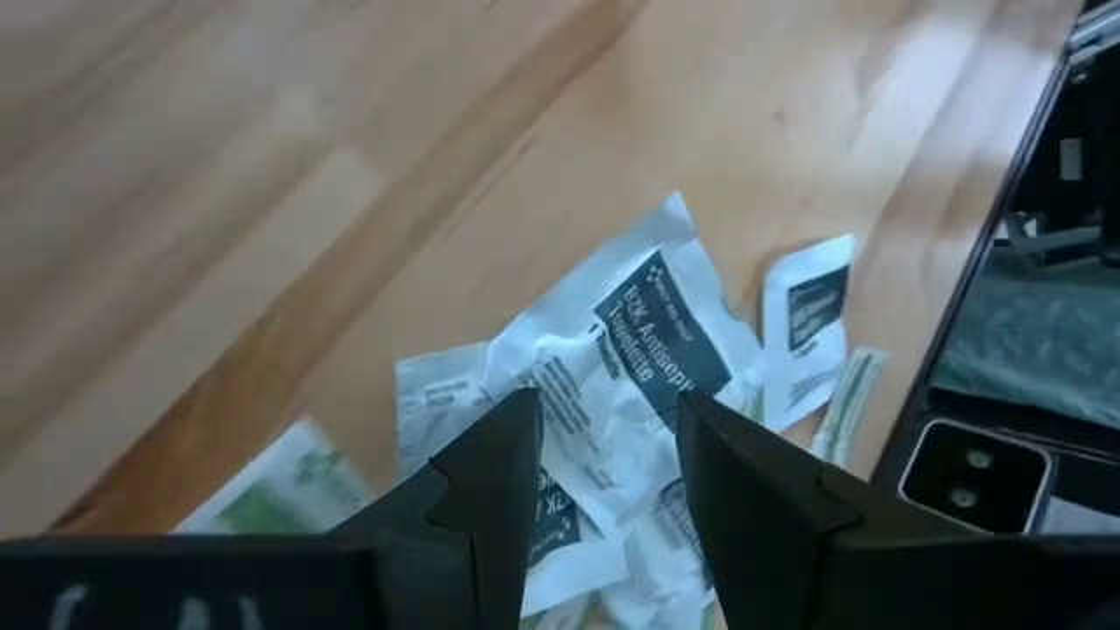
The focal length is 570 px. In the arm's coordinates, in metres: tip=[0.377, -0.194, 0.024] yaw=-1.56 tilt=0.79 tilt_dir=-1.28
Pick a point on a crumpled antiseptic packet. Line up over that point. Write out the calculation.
Crumpled antiseptic packet: pixel (657, 333)
Spot straight below the gripper: (580, 408)
Offset right in the picture ≈ 0.024 m
Offset up in the picture ≈ 0.013 m
Picture right, in the arm's axes = (cos(yaw), sin(yaw)) = (cos(-1.56), sin(-1.56)) = (0.011, -1.000)
Picture up, in the arm's axes = (-sin(yaw), cos(yaw)) = (1.000, 0.011)
Move = offset right × picture right + offset up × picture up = 0.024 × (0.011, -1.000) + 0.013 × (1.000, 0.011) = (0.013, -0.024) m
Target = tip + move = (0.377, -0.194) + (0.013, -0.024) = (0.390, -0.218) m
Distance to move = √(0.013² + (-0.024)²) = 0.027 m
Lined up already (within 0.02 m)? 0.027 ≥ 0.02, so no
